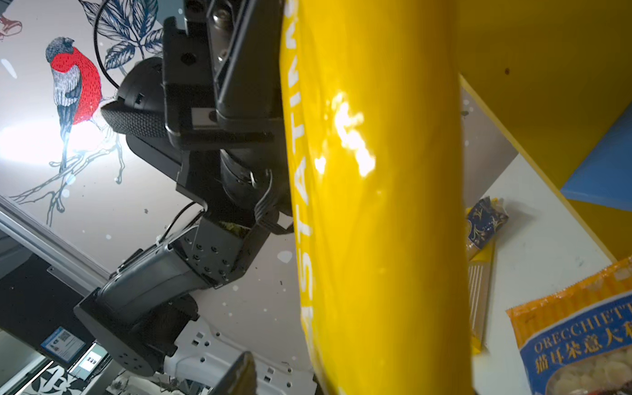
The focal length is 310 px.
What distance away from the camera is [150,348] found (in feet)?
1.312

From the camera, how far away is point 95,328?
14.88 inches

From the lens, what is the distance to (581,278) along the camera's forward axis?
367 millimetres

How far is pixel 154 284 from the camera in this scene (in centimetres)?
32.5

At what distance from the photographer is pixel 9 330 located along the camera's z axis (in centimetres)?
70.3

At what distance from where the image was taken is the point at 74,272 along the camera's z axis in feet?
2.311

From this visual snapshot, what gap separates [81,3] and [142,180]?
335mm

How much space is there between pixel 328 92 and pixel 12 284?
0.966 m

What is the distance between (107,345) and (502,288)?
54.2cm

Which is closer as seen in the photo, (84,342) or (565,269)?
(565,269)

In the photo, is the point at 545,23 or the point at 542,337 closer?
the point at 545,23

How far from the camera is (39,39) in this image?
637mm

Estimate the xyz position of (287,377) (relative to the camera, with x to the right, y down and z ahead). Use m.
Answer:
(-0.036, 0.225, 0.420)

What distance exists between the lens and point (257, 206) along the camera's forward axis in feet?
0.735

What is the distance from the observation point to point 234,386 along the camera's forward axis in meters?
0.080

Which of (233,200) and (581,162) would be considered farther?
(581,162)

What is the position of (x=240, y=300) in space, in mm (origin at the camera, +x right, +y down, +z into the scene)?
(-174, 228, 750)

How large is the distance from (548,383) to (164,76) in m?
0.406

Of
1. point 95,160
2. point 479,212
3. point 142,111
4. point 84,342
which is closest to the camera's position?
point 142,111

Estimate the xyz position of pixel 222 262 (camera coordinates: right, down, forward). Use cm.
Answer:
(-7.4, 4.9, 25.8)

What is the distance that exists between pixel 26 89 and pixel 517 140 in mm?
863

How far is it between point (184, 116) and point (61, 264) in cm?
75.0

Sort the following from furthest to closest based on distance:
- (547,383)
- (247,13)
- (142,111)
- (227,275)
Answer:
1. (547,383)
2. (227,275)
3. (142,111)
4. (247,13)
